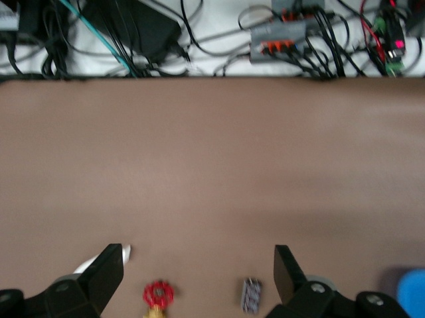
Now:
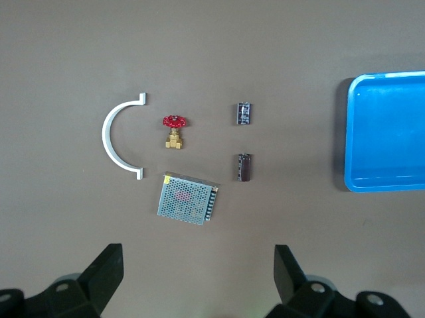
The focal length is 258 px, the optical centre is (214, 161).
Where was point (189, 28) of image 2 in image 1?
[196, 177]
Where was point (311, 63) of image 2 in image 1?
[346, 240]
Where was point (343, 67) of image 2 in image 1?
[390, 250]
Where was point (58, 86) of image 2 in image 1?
[30, 220]
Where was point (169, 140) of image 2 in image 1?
[147, 315]
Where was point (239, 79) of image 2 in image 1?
[251, 247]
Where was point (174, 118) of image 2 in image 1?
[158, 292]
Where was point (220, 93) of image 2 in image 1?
[225, 260]
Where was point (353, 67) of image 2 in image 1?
[404, 252]
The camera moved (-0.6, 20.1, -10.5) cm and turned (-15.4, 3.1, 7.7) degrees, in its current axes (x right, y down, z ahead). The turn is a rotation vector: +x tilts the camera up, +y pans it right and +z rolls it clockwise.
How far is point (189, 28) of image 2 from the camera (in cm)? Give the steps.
In image 1: (196, 177)
Lens distortion: small
Without the rotation = (196, 177) rotated by (15.4, -3.1, -7.7) degrees = (179, 110)
Disparity in y = 110 - 28 = 82 px
Pixels from centre = 110 - 161 = -51 px
Depth = (focal length * move down - pixels from centre * move ahead) / disparity = (258 * 20.1 - (-51) * (-10.5)) / 82 = (5185.8 - 535.5) / 82 = 4650.3 / 82 = 56.7 cm
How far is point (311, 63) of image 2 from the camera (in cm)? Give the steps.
In image 1: (346, 240)
Lens distortion: small
Without the rotation = (346, 240) rotated by (15.4, -3.1, -7.7) degrees = (329, 151)
Disparity in y = 151 - 63 = 88 px
Pixels from centre = 151 - 161 = -10 px
Depth = (focal length * move down - pixels from centre * move ahead) / disparity = (258 * 20.1 - (-10) * (-10.5)) / 88 = (5185.8 - 105) / 88 = 5080.8 / 88 = 57.7 cm
